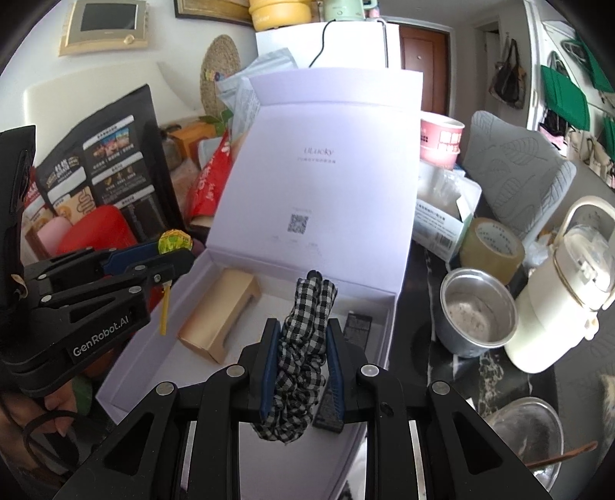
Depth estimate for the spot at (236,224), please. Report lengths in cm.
The depth is 26.2 centimetres.
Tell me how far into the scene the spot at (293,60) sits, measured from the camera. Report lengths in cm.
I'd say 32.0 centimetres.
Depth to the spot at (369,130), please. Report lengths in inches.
It's about 9.2 inches away.
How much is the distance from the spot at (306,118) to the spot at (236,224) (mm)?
roughly 162 millimetres
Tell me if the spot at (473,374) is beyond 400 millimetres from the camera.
No.
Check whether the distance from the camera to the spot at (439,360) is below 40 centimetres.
Yes.
